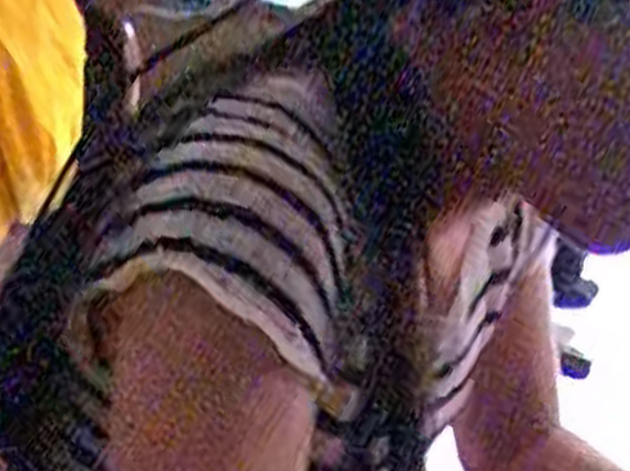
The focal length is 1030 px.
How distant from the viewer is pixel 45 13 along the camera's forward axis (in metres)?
1.098

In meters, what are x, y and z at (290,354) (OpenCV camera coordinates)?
(-0.011, 0.052, 0.444)

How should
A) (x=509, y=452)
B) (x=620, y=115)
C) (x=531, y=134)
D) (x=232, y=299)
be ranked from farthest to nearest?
(x=509, y=452) > (x=531, y=134) > (x=232, y=299) > (x=620, y=115)

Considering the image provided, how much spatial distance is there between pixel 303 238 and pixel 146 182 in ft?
0.358

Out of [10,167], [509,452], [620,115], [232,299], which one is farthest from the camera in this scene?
[10,167]

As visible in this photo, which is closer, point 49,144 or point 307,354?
point 307,354

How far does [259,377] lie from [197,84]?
6.40 inches

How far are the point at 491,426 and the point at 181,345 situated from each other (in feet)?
1.059

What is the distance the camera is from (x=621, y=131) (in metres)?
0.387

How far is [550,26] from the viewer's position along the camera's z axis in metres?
0.422

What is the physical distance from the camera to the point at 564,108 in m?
0.469

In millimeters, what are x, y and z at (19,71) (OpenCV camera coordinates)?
(-303, -169, 1047)

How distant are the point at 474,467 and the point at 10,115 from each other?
1.963ft

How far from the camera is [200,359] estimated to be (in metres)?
0.455

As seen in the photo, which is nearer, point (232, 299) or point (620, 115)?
point (620, 115)

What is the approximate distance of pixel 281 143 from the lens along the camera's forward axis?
18.43 inches

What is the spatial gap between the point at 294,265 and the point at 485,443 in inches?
13.39

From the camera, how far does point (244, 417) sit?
1.491 ft

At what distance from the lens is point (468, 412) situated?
722 millimetres

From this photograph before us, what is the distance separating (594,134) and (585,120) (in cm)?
1.9

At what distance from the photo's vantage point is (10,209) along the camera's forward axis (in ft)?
3.472

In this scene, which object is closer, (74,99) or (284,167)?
(284,167)

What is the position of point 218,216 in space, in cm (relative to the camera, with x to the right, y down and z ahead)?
(-4.3, -0.8, 45.9)
